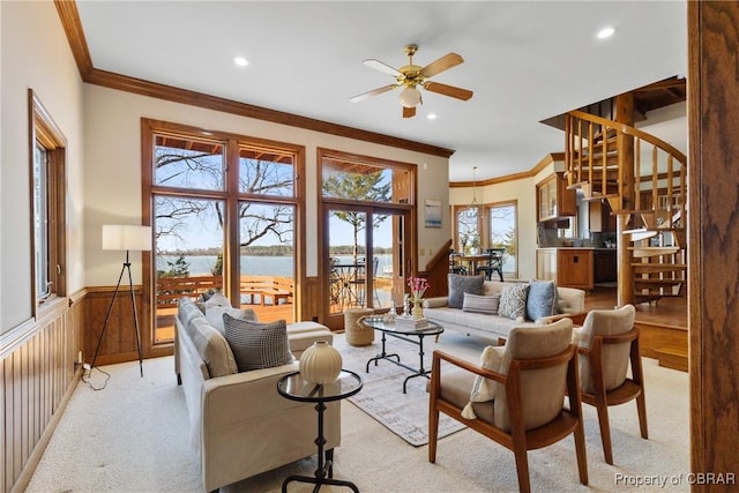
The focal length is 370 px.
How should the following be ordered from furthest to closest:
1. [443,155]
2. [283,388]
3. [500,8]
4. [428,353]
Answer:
[443,155] > [428,353] > [500,8] > [283,388]

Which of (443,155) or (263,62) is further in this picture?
(443,155)

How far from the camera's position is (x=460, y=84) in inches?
164

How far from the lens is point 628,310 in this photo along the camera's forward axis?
2303 millimetres

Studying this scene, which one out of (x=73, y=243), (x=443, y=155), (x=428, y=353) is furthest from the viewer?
(x=443, y=155)

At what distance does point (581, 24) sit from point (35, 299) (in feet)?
14.3

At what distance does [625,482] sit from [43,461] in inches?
130

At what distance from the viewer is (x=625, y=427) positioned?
99.3 inches

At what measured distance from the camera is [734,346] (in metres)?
0.64

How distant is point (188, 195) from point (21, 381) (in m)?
2.85

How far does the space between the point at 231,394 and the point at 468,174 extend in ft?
27.3

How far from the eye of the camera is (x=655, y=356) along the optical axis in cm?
407

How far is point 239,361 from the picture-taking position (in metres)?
2.02

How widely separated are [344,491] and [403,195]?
200 inches

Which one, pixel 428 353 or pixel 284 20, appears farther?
pixel 428 353

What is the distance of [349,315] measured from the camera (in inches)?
185

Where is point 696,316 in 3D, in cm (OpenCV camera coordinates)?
(60, 13, 68)

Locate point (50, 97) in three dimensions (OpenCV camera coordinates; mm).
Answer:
(-2267, -1058, 2633)

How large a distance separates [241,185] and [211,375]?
3.41m

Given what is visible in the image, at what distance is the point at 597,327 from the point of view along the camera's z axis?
7.11ft

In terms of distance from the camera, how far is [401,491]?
1.90 m

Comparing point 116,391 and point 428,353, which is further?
point 428,353

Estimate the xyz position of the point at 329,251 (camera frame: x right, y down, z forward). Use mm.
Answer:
(-602, 70, 5602)
